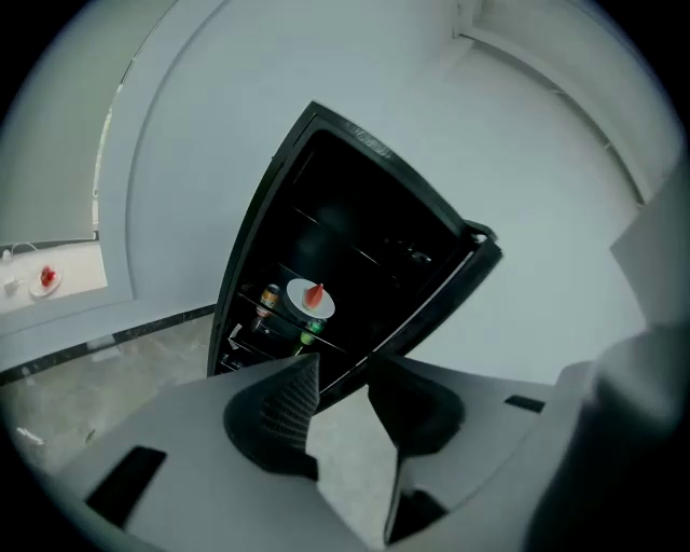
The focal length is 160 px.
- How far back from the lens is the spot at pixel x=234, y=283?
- around 30.1 cm
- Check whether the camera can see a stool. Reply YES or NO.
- NO
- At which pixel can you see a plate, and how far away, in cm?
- x=297, y=292, 44.4 cm
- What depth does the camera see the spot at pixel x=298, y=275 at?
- around 53.7 cm
